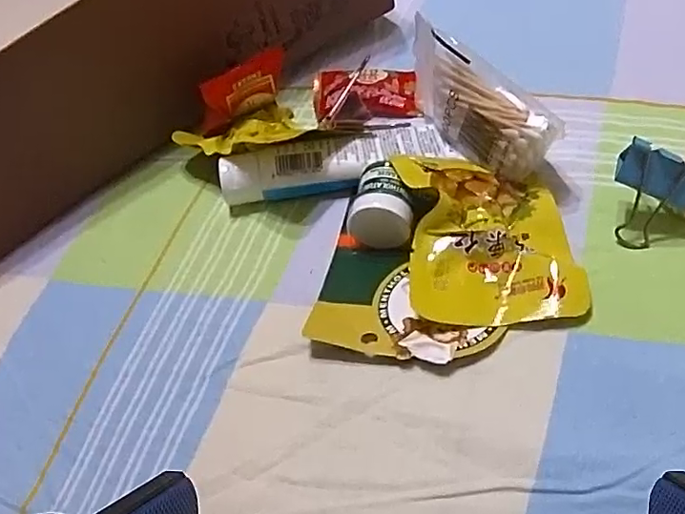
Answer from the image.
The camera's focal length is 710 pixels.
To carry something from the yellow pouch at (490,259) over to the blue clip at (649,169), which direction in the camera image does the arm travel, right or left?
right
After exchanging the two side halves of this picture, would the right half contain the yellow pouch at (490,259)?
no
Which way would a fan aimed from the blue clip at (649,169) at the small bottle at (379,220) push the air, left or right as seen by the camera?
left
